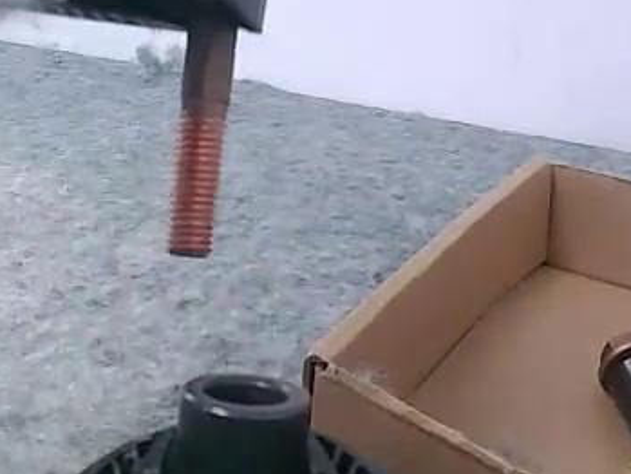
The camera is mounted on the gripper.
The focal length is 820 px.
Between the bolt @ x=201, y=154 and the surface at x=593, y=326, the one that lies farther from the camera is the surface at x=593, y=326.
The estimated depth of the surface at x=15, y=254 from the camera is 357 mm.
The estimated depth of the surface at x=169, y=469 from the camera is 117 mm.
